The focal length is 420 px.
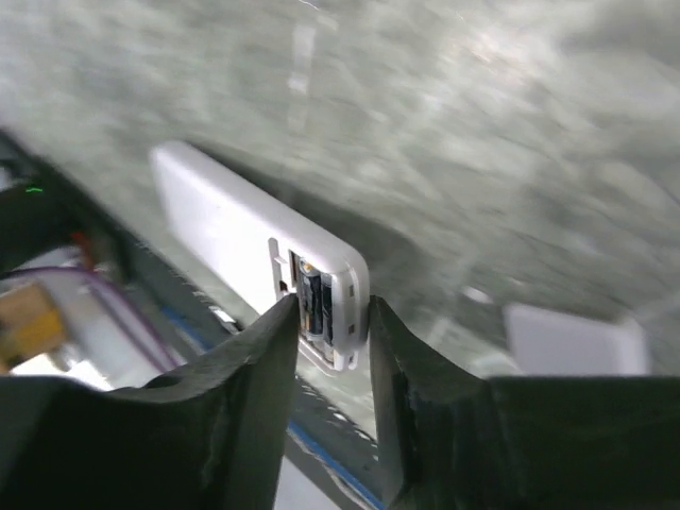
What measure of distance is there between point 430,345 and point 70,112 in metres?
0.291

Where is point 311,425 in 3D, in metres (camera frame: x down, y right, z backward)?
(0.116, -0.024, -0.281)

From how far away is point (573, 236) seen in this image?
0.364 feet

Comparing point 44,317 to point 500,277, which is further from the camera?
point 44,317

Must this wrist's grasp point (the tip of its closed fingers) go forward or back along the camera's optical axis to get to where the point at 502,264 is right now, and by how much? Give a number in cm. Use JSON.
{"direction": "back", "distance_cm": 2.0}

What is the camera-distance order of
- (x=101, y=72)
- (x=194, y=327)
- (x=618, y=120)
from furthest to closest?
(x=194, y=327)
(x=101, y=72)
(x=618, y=120)

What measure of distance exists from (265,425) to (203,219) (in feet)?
0.401

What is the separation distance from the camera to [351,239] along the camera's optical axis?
0.168m

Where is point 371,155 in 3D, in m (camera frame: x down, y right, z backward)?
(-0.033, 0.008, -0.141)

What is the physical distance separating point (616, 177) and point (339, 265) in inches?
3.03

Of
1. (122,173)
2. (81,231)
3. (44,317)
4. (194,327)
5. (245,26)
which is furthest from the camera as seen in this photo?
(44,317)

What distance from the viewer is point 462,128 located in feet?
0.380

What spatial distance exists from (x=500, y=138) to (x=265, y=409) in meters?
0.089

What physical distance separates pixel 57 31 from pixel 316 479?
0.349 meters

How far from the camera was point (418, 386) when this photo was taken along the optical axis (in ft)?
0.231

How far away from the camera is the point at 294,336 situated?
0.120 m

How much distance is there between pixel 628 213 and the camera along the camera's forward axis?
0.327 ft

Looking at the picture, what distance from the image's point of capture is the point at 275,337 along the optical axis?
10.4cm

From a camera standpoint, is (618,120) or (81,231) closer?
(618,120)

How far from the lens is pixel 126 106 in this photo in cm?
23.2

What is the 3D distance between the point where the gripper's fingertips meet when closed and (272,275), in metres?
0.027

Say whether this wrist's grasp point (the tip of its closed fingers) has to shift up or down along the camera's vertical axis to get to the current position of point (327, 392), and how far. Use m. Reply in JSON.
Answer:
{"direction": "down", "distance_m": 0.064}

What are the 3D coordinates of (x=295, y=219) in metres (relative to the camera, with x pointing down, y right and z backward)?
(-0.012, -0.018, -0.149)

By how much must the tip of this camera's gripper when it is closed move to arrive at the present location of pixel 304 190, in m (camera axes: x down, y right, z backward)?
(-0.044, -0.012, -0.022)

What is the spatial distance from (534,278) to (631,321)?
2.7cm

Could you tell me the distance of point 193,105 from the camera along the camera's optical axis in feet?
0.627

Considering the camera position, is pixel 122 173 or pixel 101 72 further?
pixel 122 173
